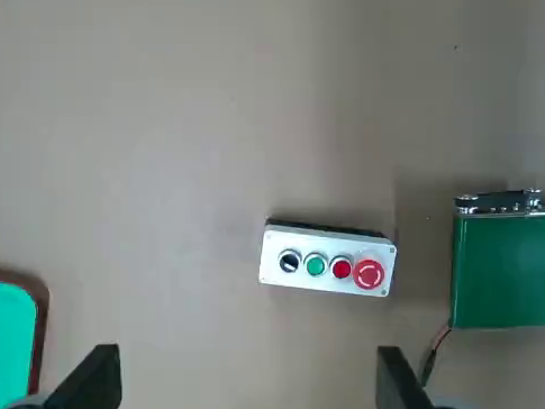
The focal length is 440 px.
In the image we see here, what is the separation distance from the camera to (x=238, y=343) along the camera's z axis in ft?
2.135

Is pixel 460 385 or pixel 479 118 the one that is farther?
pixel 460 385

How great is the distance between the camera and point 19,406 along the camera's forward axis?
10.2 centimetres

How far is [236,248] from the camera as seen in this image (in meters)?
0.623

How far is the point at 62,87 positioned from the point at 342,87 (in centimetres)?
37.1

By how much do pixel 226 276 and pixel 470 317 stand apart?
1.109 feet

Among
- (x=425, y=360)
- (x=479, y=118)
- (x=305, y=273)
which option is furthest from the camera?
(x=425, y=360)

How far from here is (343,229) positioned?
617mm

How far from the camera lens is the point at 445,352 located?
2.145 ft

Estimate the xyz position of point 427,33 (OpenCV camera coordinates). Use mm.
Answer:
(202, -223, 568)

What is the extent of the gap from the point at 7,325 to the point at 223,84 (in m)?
0.469

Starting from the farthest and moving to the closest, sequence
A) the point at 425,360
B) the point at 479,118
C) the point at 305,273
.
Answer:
the point at 425,360
the point at 479,118
the point at 305,273

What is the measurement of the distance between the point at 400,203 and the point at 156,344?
16.28 inches

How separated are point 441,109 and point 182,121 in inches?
13.71

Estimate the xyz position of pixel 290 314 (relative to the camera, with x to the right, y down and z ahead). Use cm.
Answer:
(2.6, 16.2, 64.2)

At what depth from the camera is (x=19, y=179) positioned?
23.72 inches

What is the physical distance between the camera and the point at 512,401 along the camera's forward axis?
0.671 metres

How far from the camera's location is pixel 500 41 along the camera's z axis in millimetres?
570

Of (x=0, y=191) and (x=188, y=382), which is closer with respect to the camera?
(x=0, y=191)

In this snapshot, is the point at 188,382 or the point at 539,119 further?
the point at 188,382

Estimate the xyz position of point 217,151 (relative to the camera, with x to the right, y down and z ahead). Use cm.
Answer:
(-7.5, -7.3, 59.6)

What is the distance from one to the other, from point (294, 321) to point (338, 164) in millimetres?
240

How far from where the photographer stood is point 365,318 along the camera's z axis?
64.4cm
